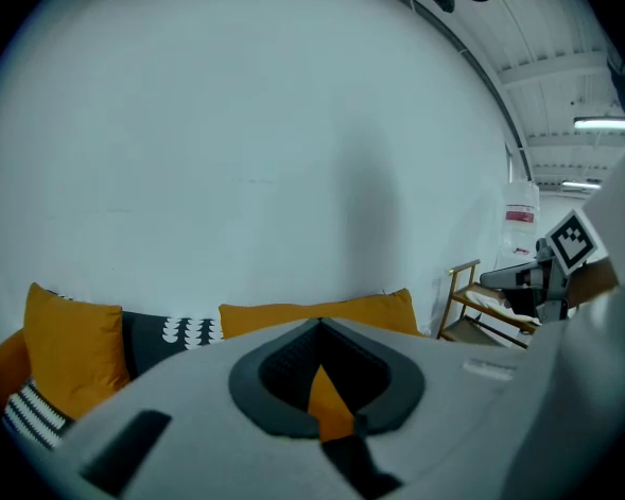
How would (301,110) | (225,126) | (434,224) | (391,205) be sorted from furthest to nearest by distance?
(434,224) > (391,205) > (301,110) > (225,126)

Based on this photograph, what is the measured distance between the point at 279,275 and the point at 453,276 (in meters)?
0.765

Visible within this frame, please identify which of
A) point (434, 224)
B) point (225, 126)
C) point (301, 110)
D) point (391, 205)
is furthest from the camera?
point (434, 224)

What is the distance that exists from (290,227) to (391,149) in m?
0.430

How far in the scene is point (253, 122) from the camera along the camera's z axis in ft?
1.039

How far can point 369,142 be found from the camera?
42.0 centimetres

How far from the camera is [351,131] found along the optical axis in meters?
0.395

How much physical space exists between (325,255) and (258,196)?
0.238 m

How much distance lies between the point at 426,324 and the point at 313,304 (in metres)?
0.721

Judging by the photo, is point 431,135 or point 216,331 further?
point 431,135

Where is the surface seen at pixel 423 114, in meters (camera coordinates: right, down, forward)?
(0.476, -0.574, 0.460)

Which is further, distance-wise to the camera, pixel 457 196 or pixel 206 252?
pixel 457 196

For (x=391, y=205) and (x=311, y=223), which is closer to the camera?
(x=311, y=223)

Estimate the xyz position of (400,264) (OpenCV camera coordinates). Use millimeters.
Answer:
(333, 59, 561)

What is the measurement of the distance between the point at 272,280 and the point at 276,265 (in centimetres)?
4.3

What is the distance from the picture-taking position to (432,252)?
2.026ft

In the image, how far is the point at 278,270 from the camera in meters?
0.418

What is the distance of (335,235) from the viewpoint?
1.476 ft

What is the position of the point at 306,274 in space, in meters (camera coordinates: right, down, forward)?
(-0.018, 0.069, 0.446)

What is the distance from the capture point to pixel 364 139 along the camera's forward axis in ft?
1.354

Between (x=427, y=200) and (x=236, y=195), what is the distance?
2.230ft

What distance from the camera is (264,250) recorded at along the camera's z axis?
1.300 feet

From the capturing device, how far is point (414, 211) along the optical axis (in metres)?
0.533
